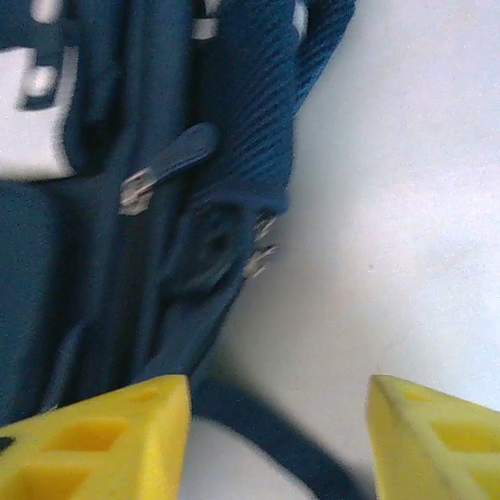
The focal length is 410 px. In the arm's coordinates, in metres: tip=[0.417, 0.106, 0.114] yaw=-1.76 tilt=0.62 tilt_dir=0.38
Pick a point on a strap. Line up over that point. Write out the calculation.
Strap: at (218, 401)
Where the gripper would land: (359, 331)
Error right in the picture ≈ -0.072 m
Error up in the picture ≈ -0.039 m
Picture right, in the arm's axes = (cos(yaw), sin(yaw)) = (cos(-1.76), sin(-1.76)) = (-0.188, -0.982)
Picture up, in the arm's axes = (-sin(yaw), cos(yaw)) = (0.982, -0.188)
Move = error right * picture right + error up * picture up = -0.072 * (-0.188, -0.982) + (-0.039) * (0.982, -0.188) = (-0.025, 0.078) m
New position = tip + move = (0.417, 0.106) + (-0.025, 0.078) = (0.392, 0.184) m
Length of the move = sqrt((-0.025)^2 + 0.078^2) = 0.082 m
Lined up before the move (within 0.02 m)? 0.082 >= 0.02, so no
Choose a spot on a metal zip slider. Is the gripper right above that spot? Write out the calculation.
Metal zip slider: at (195, 145)
Where the gripper would land: (359, 331)
Error right in the picture ≈ -0.048 m
Error up in the picture ≈ 0.075 m
Picture right, in the arm's axes = (cos(yaw), sin(yaw)) = (cos(-1.76), sin(-1.76)) = (-0.188, -0.982)
Picture up, in the arm's axes = (-sin(yaw), cos(yaw)) = (0.982, -0.188)
Move = error right * picture right + error up * picture up = -0.048 * (-0.188, -0.982) + 0.075 * (0.982, -0.188) = (0.083, 0.033) m
New position = tip + move = (0.417, 0.106) + (0.083, 0.033) = (0.500, 0.139) m
Length of the move = sqrt(0.083^2 + 0.033^2) = 0.089 m
Lined up (within 0.02 m)? 0.089 >= 0.02, so no
